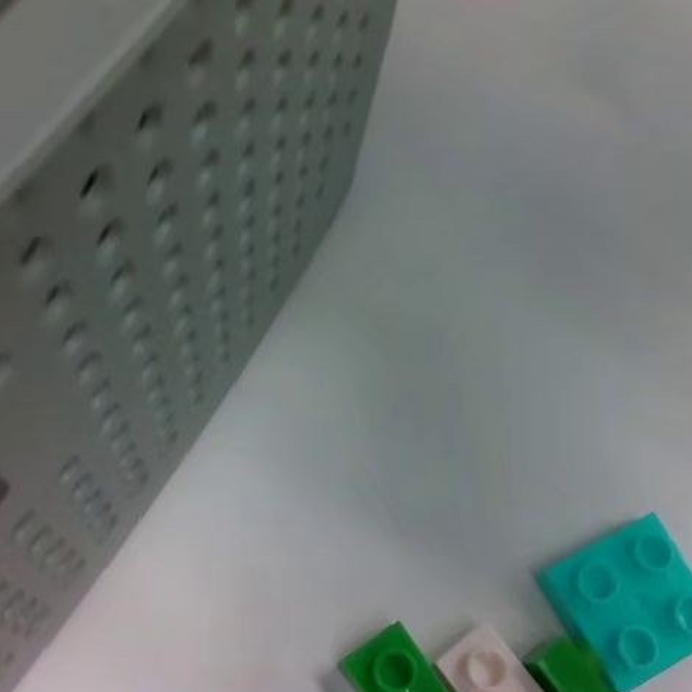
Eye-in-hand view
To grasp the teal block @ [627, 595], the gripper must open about three centimetres.
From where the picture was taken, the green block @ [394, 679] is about nineteen centimetres away.
